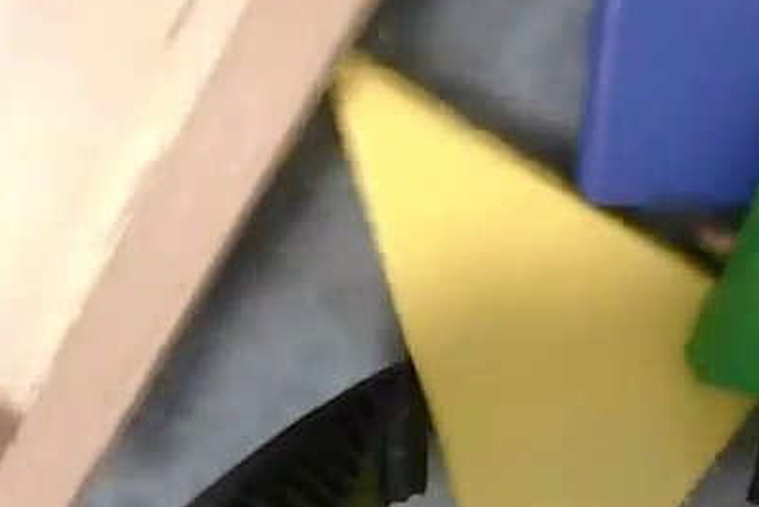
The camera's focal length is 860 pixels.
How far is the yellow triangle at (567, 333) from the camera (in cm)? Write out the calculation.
Physical size ~ 3.9 cm
Endpoints: (421, 379), (708, 289)
Apparent size = sqrt((708 - 421)**2 + (379 - 289)**2) = 301 px
Distance = focal length * physical size / apparent size = 860 * 3.9 / 301 = 11.1 cm
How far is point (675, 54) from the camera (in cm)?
9.6
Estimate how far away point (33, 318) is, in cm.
11.3
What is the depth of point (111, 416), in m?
0.11
